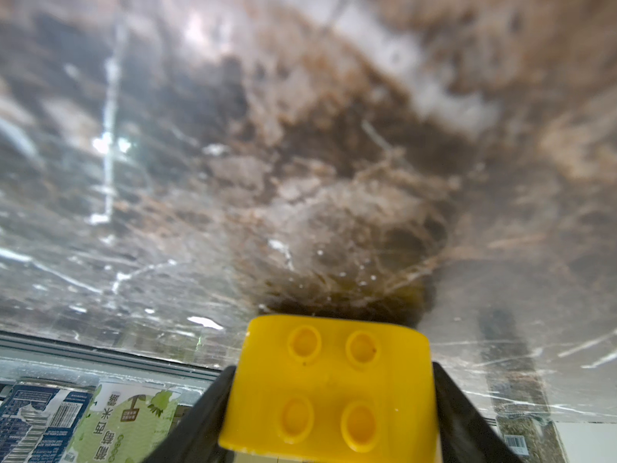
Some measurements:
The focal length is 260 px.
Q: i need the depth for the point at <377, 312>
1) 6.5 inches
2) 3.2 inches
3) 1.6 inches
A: 2) 3.2 inches
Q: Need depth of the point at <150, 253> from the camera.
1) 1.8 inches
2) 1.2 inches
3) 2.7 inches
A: 3) 2.7 inches
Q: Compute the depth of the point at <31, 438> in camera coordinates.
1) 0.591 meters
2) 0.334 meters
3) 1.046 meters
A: 2) 0.334 meters
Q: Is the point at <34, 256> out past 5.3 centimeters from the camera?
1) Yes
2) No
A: 1) Yes
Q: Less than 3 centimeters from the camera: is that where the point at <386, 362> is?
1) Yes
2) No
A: 2) No
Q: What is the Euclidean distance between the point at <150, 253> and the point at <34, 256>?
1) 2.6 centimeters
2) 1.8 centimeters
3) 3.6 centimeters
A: 3) 3.6 centimeters
